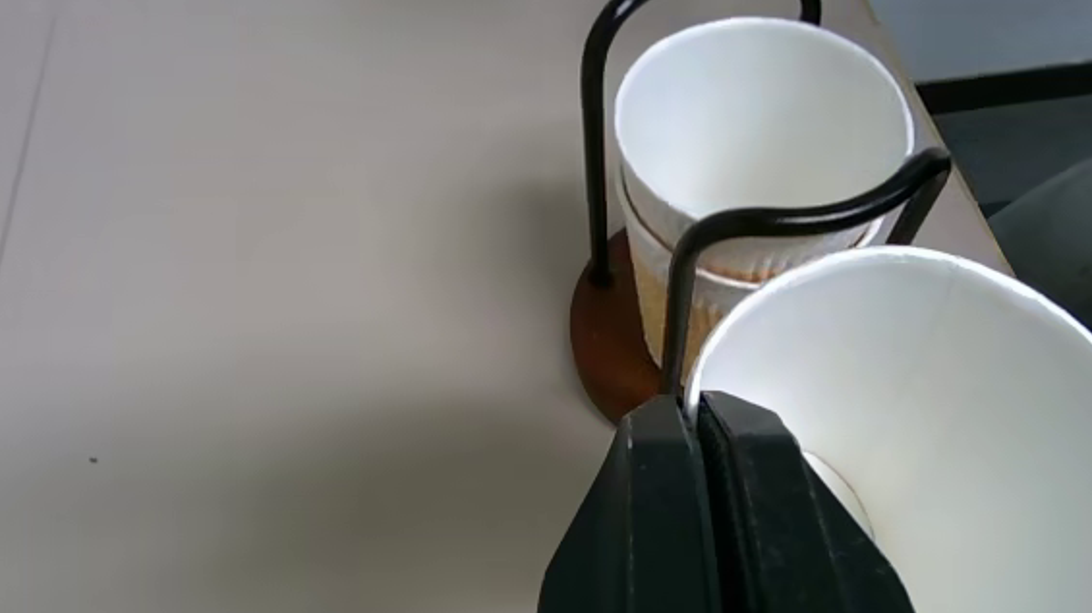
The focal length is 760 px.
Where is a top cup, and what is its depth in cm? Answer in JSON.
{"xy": [743, 113], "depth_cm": 22.5}
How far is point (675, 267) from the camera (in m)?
0.180
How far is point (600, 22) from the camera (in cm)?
19.9
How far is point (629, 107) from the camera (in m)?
0.200
